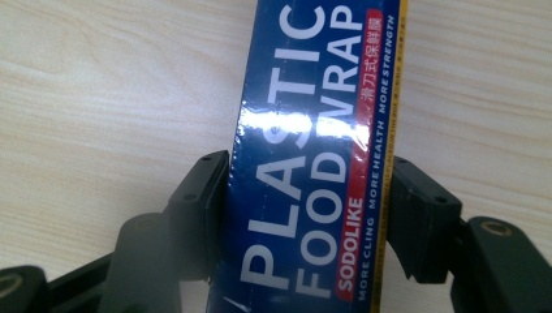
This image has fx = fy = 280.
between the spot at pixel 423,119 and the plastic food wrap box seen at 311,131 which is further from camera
the spot at pixel 423,119
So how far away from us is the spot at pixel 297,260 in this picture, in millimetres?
74 millimetres
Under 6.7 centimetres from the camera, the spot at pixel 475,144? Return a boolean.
false
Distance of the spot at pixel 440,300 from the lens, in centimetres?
13.3 centimetres
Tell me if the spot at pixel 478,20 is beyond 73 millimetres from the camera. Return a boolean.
true
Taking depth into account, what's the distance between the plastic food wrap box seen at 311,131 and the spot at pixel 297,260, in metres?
0.035 metres
